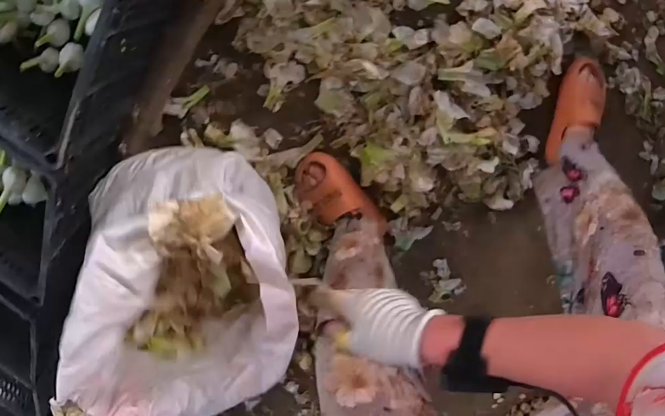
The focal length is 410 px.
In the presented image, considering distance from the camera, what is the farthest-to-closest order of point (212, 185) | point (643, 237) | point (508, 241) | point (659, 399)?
point (508, 241), point (212, 185), point (643, 237), point (659, 399)

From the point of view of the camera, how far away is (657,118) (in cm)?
76.8

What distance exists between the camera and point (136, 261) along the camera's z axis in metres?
0.487

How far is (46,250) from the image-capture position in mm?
535

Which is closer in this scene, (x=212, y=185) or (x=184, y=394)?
(x=184, y=394)

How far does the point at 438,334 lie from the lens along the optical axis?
35.7cm

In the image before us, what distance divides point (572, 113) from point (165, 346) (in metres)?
0.888

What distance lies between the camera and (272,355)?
572mm

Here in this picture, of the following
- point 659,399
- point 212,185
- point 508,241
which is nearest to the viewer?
point 659,399

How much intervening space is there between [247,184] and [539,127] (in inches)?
23.39

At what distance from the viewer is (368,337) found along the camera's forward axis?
377 mm

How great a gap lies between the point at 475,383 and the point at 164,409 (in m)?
0.415

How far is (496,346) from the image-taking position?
0.313 m

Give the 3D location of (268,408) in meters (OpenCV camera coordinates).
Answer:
(-0.230, 0.670, 1.267)

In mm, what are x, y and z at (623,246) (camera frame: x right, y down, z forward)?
(386, 49, 449)

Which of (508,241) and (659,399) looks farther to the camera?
(508,241)

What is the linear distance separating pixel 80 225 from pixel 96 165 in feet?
0.427

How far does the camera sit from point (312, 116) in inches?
30.17

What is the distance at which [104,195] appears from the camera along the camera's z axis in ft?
2.150

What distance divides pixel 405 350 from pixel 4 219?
2.553 ft

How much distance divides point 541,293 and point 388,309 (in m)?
0.863

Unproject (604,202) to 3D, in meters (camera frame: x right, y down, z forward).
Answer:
(0.432, -0.012, 0.557)
